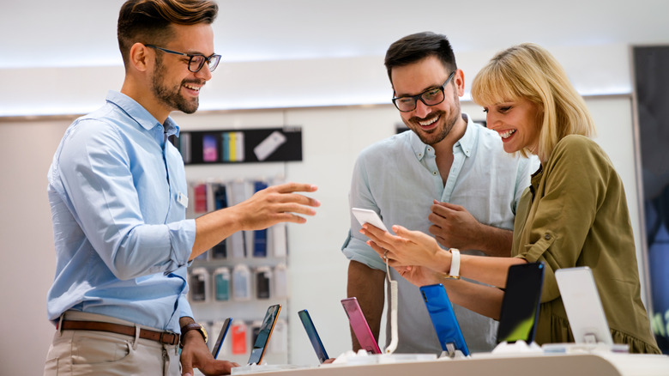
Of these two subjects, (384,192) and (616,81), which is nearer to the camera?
(384,192)

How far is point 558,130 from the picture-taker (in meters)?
1.98

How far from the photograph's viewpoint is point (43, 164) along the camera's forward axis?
5.32 m

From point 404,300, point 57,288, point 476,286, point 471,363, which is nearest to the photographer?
point 471,363

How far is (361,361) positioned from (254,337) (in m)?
3.88

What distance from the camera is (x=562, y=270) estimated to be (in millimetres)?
1392

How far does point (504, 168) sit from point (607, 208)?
0.87 metres

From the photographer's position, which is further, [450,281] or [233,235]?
[233,235]

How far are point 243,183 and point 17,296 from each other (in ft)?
7.16

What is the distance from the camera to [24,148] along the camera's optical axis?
5.31 meters

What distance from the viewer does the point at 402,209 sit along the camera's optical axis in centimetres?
259

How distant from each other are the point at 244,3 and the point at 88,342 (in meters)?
3.62

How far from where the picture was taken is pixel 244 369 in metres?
1.53

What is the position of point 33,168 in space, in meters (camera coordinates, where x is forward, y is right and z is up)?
(5.30, -2.66, 0.17)

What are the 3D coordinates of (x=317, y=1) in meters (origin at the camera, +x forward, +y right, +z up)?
(4.80, -0.13, 1.49)

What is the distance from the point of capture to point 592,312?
138cm

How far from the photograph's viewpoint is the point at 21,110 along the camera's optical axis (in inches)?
213

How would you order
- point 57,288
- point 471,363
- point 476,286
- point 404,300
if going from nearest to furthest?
point 471,363 < point 57,288 < point 476,286 < point 404,300

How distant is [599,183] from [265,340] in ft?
3.54

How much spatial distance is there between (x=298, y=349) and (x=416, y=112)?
10.3ft

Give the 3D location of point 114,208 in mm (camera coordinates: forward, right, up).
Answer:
(1665, -610, -56)

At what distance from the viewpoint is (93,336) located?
170 centimetres
